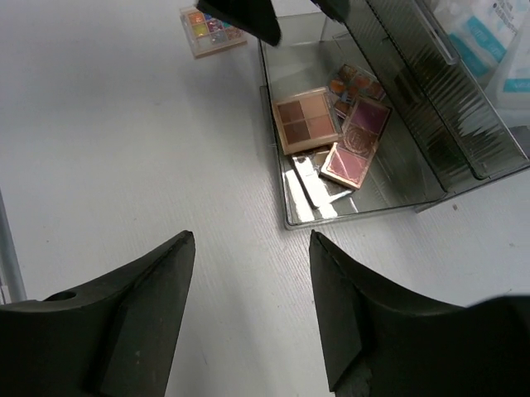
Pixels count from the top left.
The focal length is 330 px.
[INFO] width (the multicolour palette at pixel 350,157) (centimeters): 4.0
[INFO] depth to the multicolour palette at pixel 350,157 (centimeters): 35.9
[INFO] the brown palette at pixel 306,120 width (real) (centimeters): 6.4
